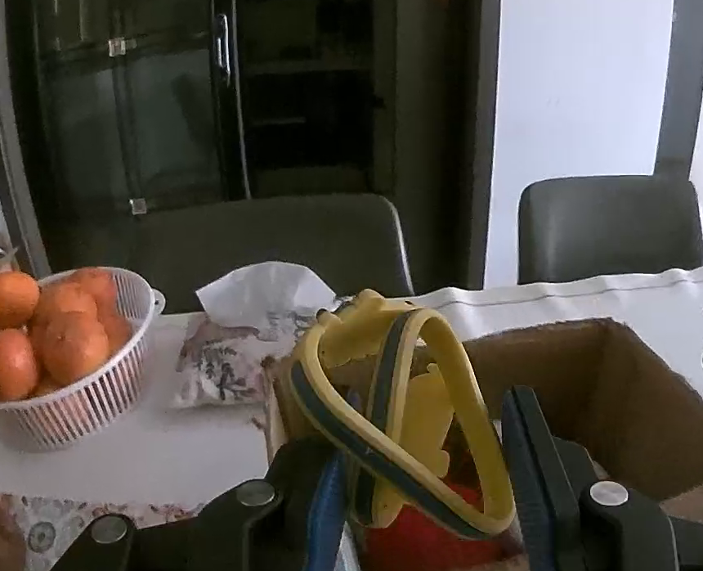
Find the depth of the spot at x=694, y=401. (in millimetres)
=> 232
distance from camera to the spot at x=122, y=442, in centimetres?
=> 43.5
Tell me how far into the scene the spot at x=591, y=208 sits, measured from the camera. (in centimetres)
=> 68.7
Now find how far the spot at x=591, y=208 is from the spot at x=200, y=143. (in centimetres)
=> 114.5
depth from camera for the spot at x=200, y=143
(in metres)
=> 1.427
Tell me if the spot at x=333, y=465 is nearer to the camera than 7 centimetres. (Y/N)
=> N.
